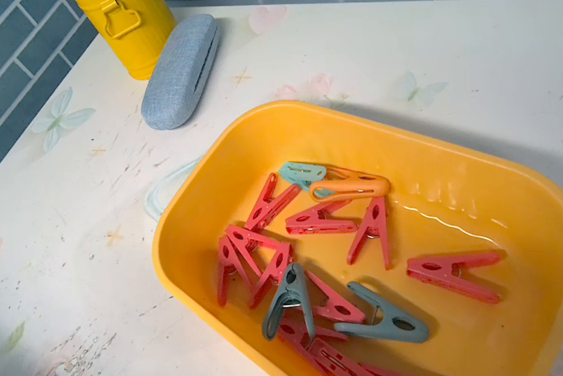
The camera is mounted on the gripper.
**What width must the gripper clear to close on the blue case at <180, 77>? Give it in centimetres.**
About 6.1 cm

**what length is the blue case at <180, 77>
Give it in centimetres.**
About 15.3 cm

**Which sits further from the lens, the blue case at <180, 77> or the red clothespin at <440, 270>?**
The blue case

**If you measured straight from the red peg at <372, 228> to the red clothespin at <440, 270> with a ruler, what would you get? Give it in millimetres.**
About 55 mm

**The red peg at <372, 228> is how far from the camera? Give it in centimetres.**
About 29.1 cm

